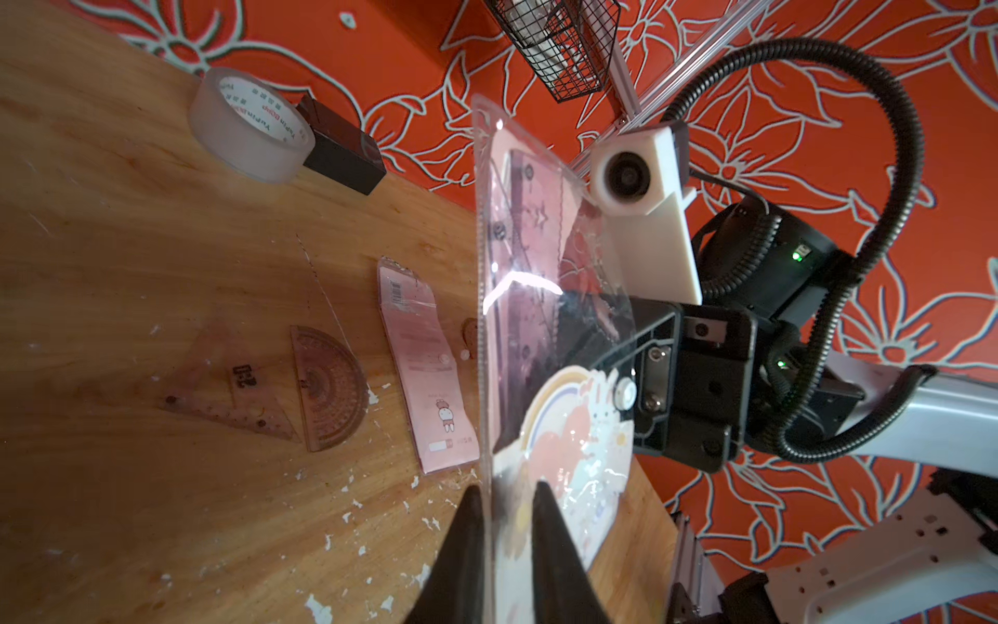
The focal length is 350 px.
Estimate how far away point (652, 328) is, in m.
0.156
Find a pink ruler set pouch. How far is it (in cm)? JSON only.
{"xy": [445, 438], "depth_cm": 34.1}
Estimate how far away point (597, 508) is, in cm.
12.6
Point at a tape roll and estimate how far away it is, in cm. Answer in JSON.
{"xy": [247, 126], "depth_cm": 31.8}
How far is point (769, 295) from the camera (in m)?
0.194
